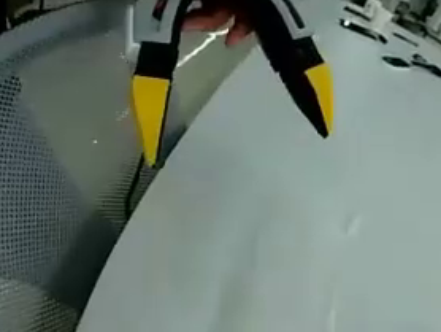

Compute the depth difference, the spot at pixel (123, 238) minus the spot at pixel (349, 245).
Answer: About -1.5 inches.
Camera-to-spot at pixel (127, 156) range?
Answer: About 12.3 inches.
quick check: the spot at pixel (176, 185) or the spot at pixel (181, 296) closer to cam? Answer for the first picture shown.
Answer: The spot at pixel (181, 296).
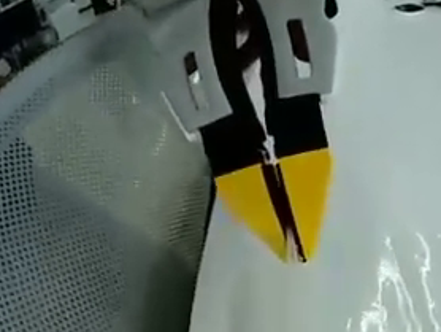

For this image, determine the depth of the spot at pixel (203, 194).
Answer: About 11.6 inches.
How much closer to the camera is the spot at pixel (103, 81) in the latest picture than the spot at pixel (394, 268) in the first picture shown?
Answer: 1.5 inches.
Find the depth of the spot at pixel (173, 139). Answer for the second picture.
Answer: About 11.6 inches.
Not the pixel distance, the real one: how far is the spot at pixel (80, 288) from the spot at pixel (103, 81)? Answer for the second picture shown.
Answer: About 5.8 inches.
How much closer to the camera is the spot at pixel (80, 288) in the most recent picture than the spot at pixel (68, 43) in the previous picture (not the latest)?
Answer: 2.4 inches.
